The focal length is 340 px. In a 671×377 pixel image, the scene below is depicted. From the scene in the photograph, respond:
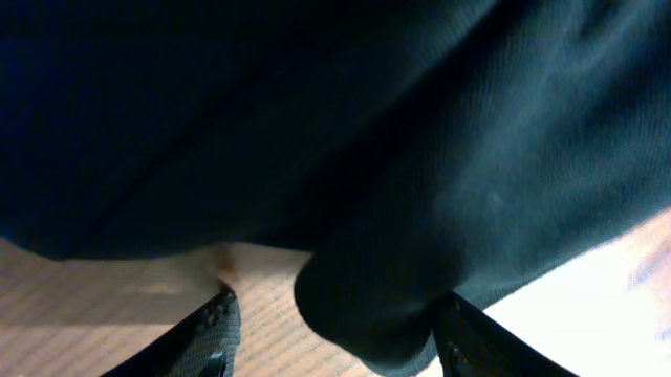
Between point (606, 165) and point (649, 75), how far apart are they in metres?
0.022

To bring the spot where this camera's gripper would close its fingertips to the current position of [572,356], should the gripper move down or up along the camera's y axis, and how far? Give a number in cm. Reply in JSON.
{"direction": "down", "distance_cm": 3.2}

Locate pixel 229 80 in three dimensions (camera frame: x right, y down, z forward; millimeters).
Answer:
(-22, -22, 68)

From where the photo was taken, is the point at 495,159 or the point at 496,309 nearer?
the point at 495,159

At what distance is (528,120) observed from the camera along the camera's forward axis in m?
0.080

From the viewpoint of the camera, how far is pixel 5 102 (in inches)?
2.49

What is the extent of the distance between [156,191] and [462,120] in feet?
0.224

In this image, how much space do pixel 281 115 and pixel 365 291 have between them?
0.049 meters

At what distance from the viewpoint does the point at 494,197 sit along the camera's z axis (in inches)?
3.38

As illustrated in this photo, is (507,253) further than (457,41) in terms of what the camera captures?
Yes

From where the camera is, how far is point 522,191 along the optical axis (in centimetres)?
8.7

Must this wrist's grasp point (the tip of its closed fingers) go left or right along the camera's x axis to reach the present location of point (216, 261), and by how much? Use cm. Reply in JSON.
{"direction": "left", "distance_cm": 3.0}

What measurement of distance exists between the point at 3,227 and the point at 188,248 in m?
0.038

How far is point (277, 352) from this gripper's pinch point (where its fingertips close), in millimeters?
25

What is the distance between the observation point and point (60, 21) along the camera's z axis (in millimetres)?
59

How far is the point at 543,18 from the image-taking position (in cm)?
6.7

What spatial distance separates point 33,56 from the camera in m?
0.061

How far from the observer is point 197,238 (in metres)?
0.081

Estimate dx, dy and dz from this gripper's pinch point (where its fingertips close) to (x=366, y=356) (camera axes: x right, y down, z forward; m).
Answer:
(0.009, 0.014, 0.001)

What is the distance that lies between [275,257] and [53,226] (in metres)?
0.050

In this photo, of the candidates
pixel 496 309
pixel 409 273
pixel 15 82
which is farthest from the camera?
pixel 496 309

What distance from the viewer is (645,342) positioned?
0.135 m

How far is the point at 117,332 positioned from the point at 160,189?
0.047m

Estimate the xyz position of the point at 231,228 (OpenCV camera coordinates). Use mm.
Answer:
(-26, 10, 81)

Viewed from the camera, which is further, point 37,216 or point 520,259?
point 520,259

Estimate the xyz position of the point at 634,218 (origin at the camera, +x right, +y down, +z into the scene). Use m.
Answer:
(0.081, 0.008, 0.092)

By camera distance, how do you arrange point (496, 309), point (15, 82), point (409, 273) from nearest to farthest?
point (15, 82)
point (409, 273)
point (496, 309)
